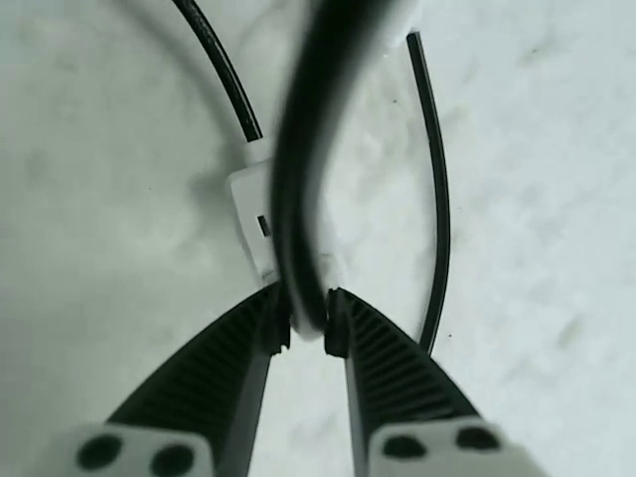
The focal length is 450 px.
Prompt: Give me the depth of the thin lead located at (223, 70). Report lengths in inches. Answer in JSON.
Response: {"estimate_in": 5.4}

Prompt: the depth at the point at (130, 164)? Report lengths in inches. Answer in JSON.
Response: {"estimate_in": 5.6}

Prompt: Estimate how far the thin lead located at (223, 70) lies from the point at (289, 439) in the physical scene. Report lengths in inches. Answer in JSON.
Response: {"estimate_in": 5.2}

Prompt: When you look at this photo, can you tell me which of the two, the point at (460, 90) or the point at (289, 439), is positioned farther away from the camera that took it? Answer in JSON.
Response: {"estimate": "point at (289, 439)"}

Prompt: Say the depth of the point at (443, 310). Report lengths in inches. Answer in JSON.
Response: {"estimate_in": 6.2}

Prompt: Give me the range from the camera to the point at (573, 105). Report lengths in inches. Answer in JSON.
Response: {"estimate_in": 5.6}

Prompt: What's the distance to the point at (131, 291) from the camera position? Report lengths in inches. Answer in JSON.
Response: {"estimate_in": 6.0}

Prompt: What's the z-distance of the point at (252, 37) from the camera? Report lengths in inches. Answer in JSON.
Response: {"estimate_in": 5.5}

